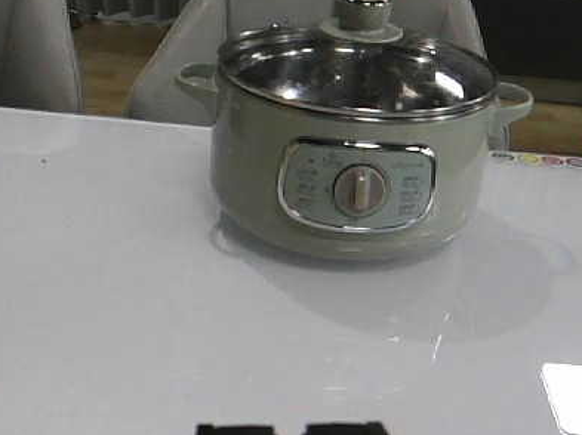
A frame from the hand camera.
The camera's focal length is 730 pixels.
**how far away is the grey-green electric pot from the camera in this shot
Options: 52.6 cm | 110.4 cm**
52.6 cm

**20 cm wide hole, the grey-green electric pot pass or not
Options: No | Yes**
No

